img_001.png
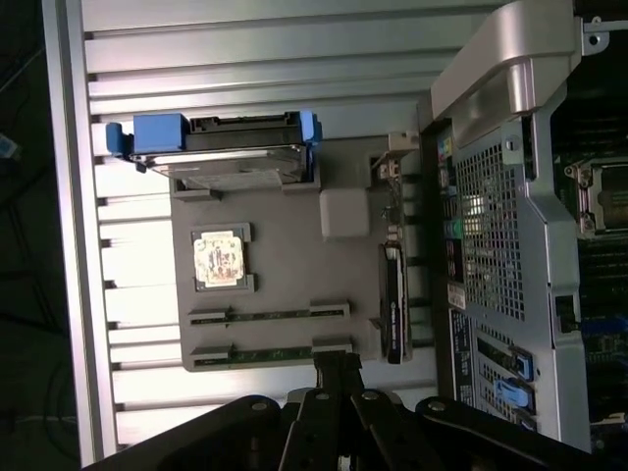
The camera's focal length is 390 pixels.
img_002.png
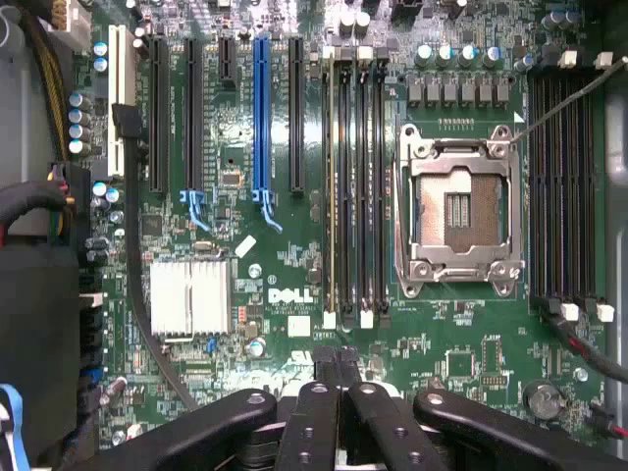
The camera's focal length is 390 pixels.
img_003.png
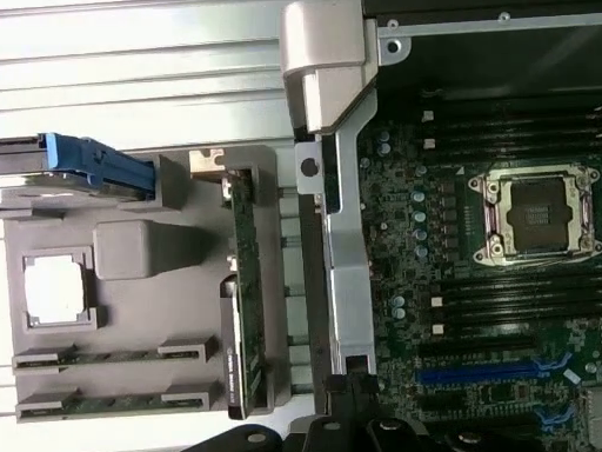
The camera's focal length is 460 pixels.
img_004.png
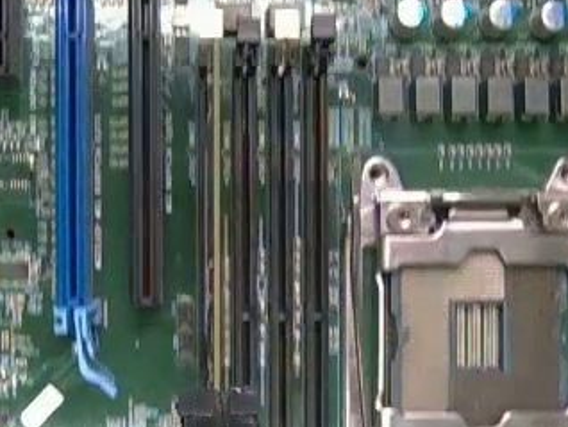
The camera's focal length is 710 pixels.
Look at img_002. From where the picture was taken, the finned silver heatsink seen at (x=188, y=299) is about 21.7 cm away.
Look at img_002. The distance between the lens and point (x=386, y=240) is 22.5 cm.
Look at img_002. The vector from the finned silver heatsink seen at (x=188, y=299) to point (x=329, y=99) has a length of 14.0 cm.
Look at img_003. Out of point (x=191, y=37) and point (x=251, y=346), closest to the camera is point (x=251, y=346).
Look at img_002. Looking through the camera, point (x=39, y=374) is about 17.4 cm away.
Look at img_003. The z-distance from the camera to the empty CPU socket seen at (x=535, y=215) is 34.4 cm.
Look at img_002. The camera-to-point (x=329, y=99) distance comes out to 22.5 cm.
